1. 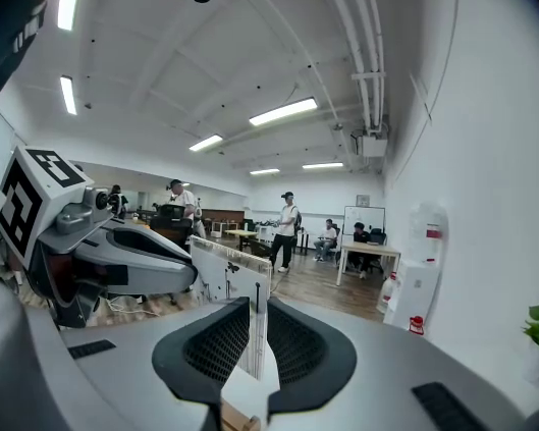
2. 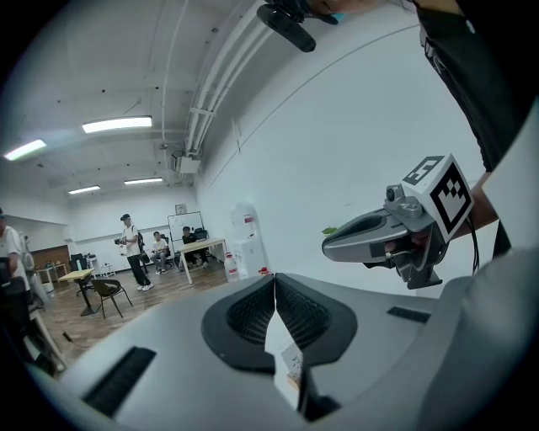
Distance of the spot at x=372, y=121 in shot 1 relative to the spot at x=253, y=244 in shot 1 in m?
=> 2.9
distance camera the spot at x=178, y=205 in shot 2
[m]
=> 3.8
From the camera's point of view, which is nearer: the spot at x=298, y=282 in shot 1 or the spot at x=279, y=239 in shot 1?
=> spot at x=298, y=282 in shot 1
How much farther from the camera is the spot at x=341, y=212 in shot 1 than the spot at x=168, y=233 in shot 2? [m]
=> 0.9
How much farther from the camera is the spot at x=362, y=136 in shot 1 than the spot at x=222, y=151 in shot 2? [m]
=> 0.4
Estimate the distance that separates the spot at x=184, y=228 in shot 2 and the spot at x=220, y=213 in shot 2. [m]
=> 1.4
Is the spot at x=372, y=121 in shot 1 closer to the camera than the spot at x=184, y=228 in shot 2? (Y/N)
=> Y.
